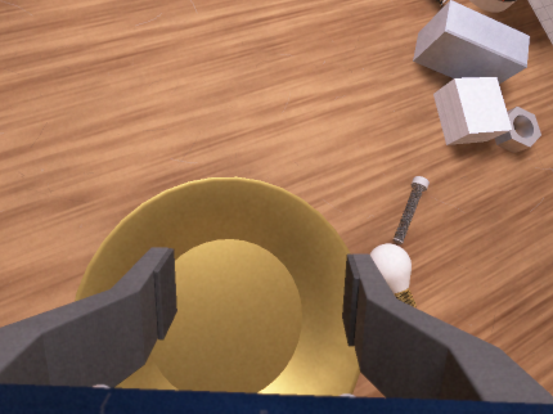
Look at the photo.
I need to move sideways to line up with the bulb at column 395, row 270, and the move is 3 in to the right.
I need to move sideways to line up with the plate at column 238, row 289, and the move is 1 in to the left.
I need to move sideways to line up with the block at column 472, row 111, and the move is 6 in to the right.
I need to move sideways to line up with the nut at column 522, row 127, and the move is 8 in to the right.
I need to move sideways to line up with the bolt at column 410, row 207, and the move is 4 in to the right.
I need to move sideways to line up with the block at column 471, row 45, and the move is 6 in to the right.
